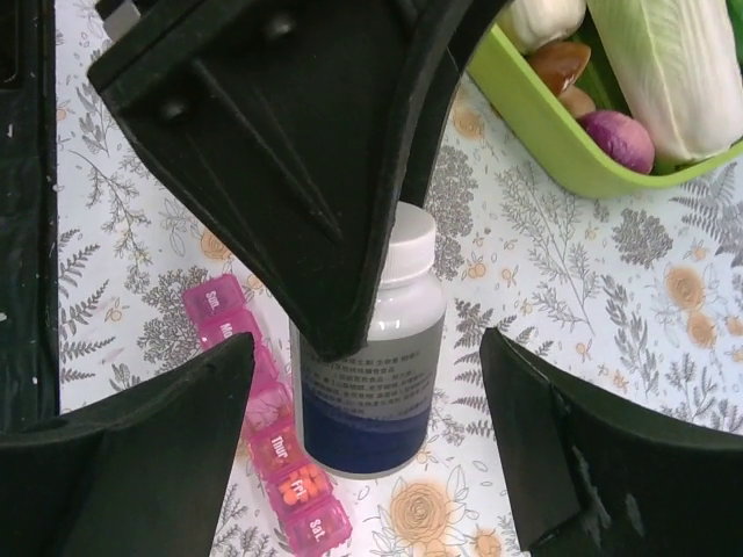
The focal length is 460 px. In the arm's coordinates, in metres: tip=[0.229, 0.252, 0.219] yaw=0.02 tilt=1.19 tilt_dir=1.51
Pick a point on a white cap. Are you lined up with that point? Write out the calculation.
White cap: at (411, 254)
Going straight down, the gripper lands at: (367, 342)
Offset right in the image: about 0.006 m
Offset up in the image: about 0.018 m
Image right, in the arm's axes = (cos(yaw), sin(yaw)) = (cos(0.02), sin(0.02)) = (1.000, 0.020)
Image up, in the arm's axes = (-sin(yaw), cos(yaw)) = (-0.020, 1.000)
Move = offset right * image right + offset up * image up = 0.006 * (1.000, 0.020) + 0.018 * (-0.020, 1.000) = (0.006, 0.018) m
New position = tip + move = (0.229, 0.252) + (0.006, 0.018) = (0.235, 0.270) m
Length of the move = sqrt(0.006^2 + 0.018^2) = 0.019 m
Lined up (within 0.02 m)? 0.019 < 0.02, so yes
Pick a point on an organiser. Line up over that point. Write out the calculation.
Organiser: at (314, 516)
Going straight down, the gripper lands at: (367, 342)
Offset right in the image: about -0.004 m
Offset up in the image: about -0.083 m
Image right, in the arm's axes = (cos(yaw), sin(yaw)) = (cos(0.02), sin(0.02)) = (1.000, 0.020)
Image up, in the arm's axes = (-sin(yaw), cos(yaw)) = (-0.020, 1.000)
Move = offset right * image right + offset up * image up = -0.004 * (1.000, 0.020) + (-0.083) * (-0.020, 1.000) = (-0.002, -0.083) m
New position = tip + move = (0.229, 0.252) + (-0.002, -0.083) = (0.227, 0.169) m
Length of the move = sqrt((-0.002)^2 + (-0.083)^2) = 0.083 m
Lined up before moving (within 0.02 m)? 0.083 >= 0.02, so no
